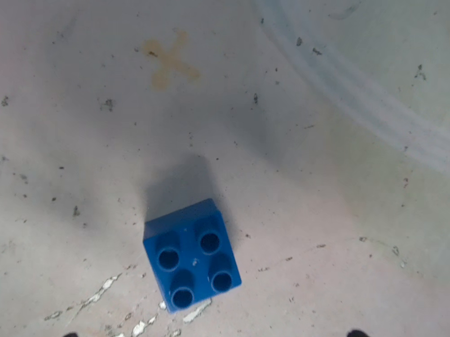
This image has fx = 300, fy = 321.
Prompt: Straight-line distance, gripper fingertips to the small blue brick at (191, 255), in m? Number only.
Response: 0.031

